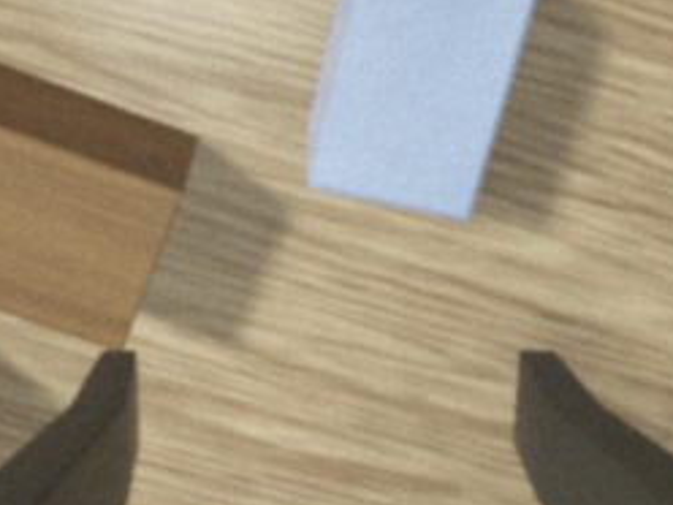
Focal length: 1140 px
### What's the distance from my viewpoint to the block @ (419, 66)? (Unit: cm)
24.9 centimeters

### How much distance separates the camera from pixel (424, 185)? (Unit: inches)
10.2 inches

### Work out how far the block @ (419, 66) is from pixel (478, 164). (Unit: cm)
2.7 centimeters

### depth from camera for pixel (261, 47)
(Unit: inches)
11.5 inches

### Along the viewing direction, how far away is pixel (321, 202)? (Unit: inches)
12.2 inches

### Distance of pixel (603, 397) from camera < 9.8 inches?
no

